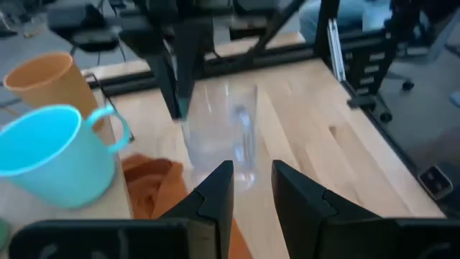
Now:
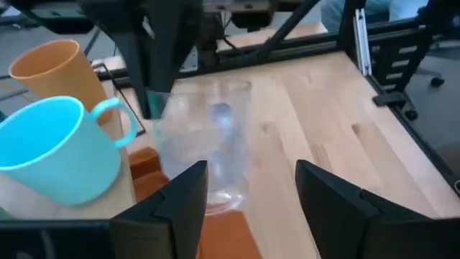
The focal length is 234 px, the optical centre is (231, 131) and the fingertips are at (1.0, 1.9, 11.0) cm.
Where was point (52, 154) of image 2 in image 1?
[54, 159]
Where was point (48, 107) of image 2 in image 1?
[46, 116]
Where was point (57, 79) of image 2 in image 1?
[52, 89]
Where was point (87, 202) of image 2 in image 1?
[83, 204]
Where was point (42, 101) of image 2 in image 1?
[39, 110]
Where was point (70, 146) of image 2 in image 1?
[70, 151]
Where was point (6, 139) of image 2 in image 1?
[5, 147]
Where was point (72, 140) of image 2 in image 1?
[71, 146]
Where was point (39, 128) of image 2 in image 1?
[36, 136]
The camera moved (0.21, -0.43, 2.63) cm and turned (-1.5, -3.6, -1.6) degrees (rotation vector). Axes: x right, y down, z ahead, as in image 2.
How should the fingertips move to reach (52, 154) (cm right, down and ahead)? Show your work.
Match in image 1: (54, 159)
Lens distortion: small
Without the rotation = (54, 159) rotated by (1.5, 3.6, 1.6) degrees = (76, 147)
Shift in x = 76 − 52 = 24 px
Pixels from centre = 76 − 231 = -155 px
Depth = (focal length × move right − pixels from centre × move ahead) / shift = (234 × 0.21 − (-155) × 2.63) / 24 = (49.14 − (-407.65)) / 24 = 456.79 / 24 = 19.0 cm
Right of the camera ≈ -14.8 cm
Down from the camera ≈ 1.9 cm
From the fingertips = (right, down, depth) − fingertips = (-14.8, 1.9, 19.0) − (1.0, 1.9, 11.0) = (-15.8, 0.0, 8.0) cm
Between the fingers? no
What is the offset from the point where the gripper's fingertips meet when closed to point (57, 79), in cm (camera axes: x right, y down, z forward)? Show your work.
Match in image 1: (52, 89)
Lens distortion: small
Without the rotation = (52, 89) rotated by (1.5, 3.6, 1.6) degrees = (75, 80)
Shift in x = 75 − 57 = 18 px
Pixels from centre = 75 − 231 = -156 px
Depth = (focal length × move right − pixels from centre × move ahead) / shift = (234 × 0.21 − (-156) × 2.63) / 18 = (49.14 − (-410.28)) / 18 = 459.42 / 18 = 25.5 cm
Right of the camera ≈ -19.3 cm
Down from the camera ≈ -5.8 cm
From the fingertips = (right, down, depth) − fingertips = (-19.3, -5.8, 25.5) − (1.0, 1.9, 11.0) = (-20.3, -7.7, 14.5) cm
Between the fingers? no
